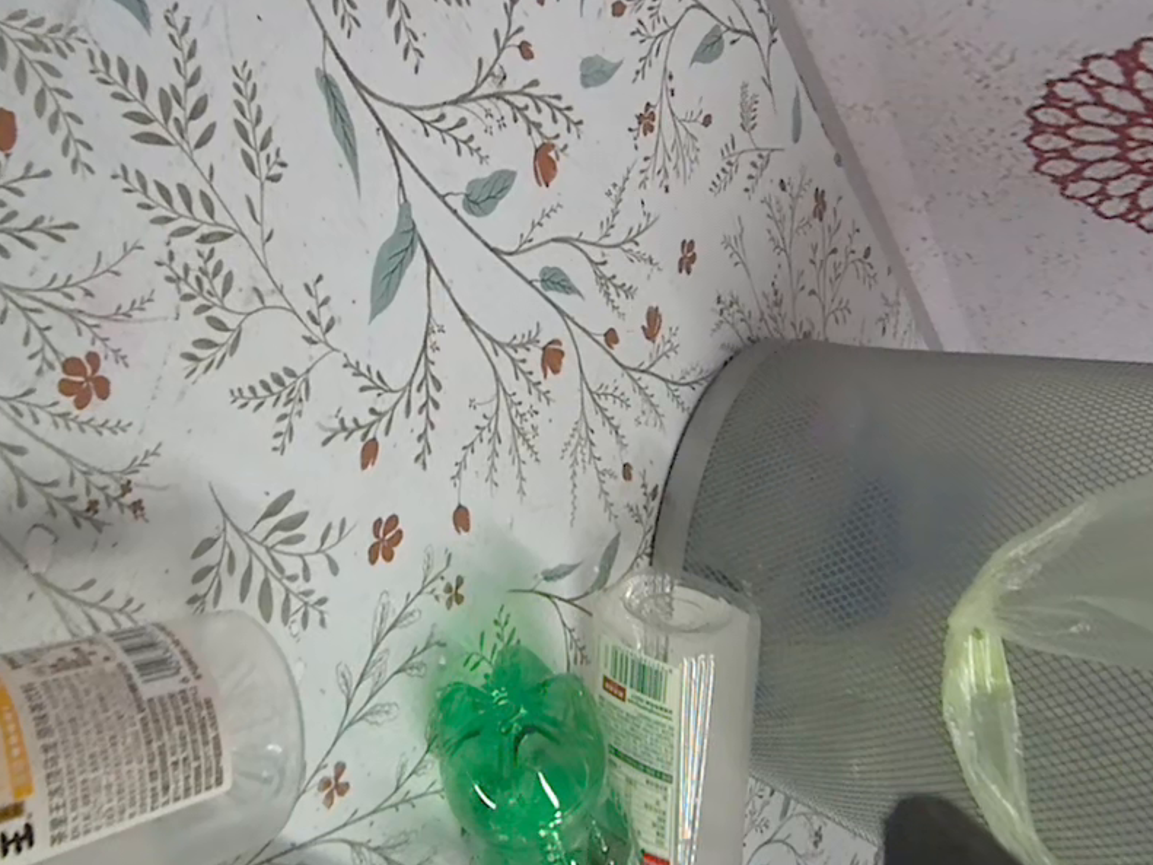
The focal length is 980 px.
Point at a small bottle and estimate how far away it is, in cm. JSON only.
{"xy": [112, 754], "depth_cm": 21.9}
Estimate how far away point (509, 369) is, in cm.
38.4
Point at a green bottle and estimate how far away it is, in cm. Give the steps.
Position in the image: (510, 724)
Edge pixels: (477, 852), (623, 809)
Span in pixels = √((623 - 477)² + (852 - 809)²) = 152 px
True span ≈ 5.4 cm
Distance from the camera = focal length · true span / span in pixels = 980 · 5.4 / 152 = 34.8 cm
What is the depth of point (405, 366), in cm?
34.4
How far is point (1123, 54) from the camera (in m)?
0.507
